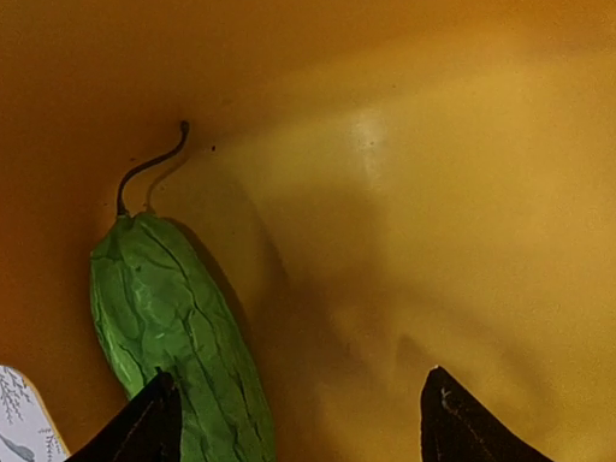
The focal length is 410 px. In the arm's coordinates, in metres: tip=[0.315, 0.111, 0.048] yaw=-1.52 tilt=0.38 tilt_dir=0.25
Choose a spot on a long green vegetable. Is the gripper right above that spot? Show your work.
Long green vegetable: pixel (163, 315)
Spot straight below the gripper: (307, 329)
Offset right in the picture ≈ -0.033 m
Offset up in the picture ≈ 0.019 m
Picture right, in the arm's axes = (cos(yaw), sin(yaw)) = (cos(-1.52), sin(-1.52)) = (0.051, -0.999)
Picture up, in the arm's axes = (-sin(yaw), cos(yaw)) = (0.999, 0.051)
Move = offset right · picture right + offset up · picture up = -0.033 · (0.051, -0.999) + 0.019 · (0.999, 0.051) = (0.017, 0.034) m
Target = tip + move = (0.315, 0.111) + (0.017, 0.034) = (0.332, 0.145) m
Length of the move = √(0.017² + 0.034²) = 0.038 m
Lined up (within 0.02 m)? 0.038 ≥ 0.02, so no
